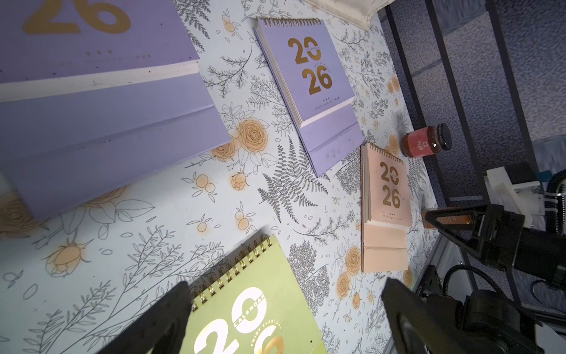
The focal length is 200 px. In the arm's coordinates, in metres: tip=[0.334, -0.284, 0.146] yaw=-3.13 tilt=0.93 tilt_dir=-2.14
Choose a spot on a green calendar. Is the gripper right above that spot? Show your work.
Green calendar: at (252, 315)
Where the gripper would land: (209, 260)
Offset right in the picture ≈ 0.042 m
Offset up in the picture ≈ -0.049 m
Picture right, in the arm's axes = (cos(yaw), sin(yaw)) = (cos(-3.13), sin(-3.13)) = (-1.000, -0.012)
Picture up, in the arm's axes = (-sin(yaw), cos(yaw)) = (0.012, -1.000)
Move = offset right × picture right + offset up × picture up = 0.042 × (-1.000, -0.012) + (-0.049) × (0.012, -1.000) = (-0.043, 0.048) m
New position = tip + move = (0.334, -0.284) + (-0.043, 0.048) = (0.291, -0.236) m
Distance to move = √((-0.043)² + 0.048²) = 0.064 m
Lined up (within 0.02 m)? 0.064 ≥ 0.02, so no
